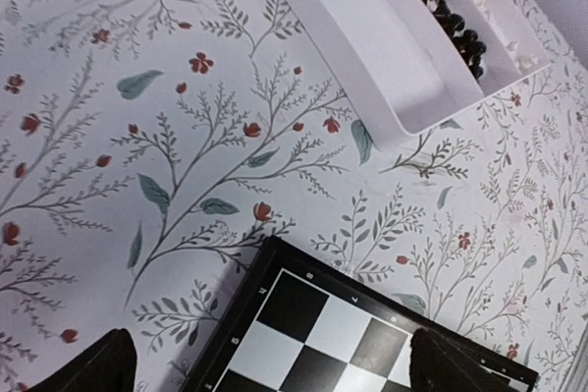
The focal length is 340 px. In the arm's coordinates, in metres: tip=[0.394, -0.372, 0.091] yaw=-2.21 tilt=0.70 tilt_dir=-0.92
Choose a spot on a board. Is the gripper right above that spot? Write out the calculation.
Board: at (307, 347)
Spot straight below the gripper: (238, 311)
Gap right in the picture: about 0.039 m
Gap up in the picture: about -0.022 m
Picture right, in the arm's axes = (cos(yaw), sin(yaw)) = (cos(-2.21), sin(-2.21)) = (-0.597, -0.803)
Picture up, in the arm's axes = (-sin(yaw), cos(yaw)) = (0.803, -0.597)
Move = gap right * picture right + gap up * picture up = 0.039 * (-0.597, -0.803) + (-0.022) * (0.803, -0.597) = (-0.041, -0.018) m
New position = tip + move = (0.394, -0.372) + (-0.041, -0.018) = (0.353, -0.390) m
Distance to move = sqrt((-0.041)^2 + (-0.018)^2) = 0.045 m
Lined up (within 0.02 m)? 0.045 >= 0.02, so no
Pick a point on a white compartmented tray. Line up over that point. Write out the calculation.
White compartmented tray: at (403, 75)
Spot straight below the gripper: (238, 311)
Gap right in the picture: about 0.131 m
Gap up in the picture: about 0.169 m
Picture right, in the arm's axes = (cos(yaw), sin(yaw)) = (cos(-2.21), sin(-2.21)) = (-0.597, -0.803)
Picture up, in the arm's axes = (-sin(yaw), cos(yaw)) = (0.803, -0.597)
Move = gap right * picture right + gap up * picture up = 0.131 * (-0.597, -0.803) + 0.169 * (0.803, -0.597) = (0.058, -0.206) m
New position = tip + move = (0.394, -0.372) + (0.058, -0.206) = (0.452, -0.578) m
Distance to move = sqrt(0.058^2 + (-0.206)^2) = 0.214 m
Lined up to begin with (within 0.02 m)? 0.214 >= 0.02, so no
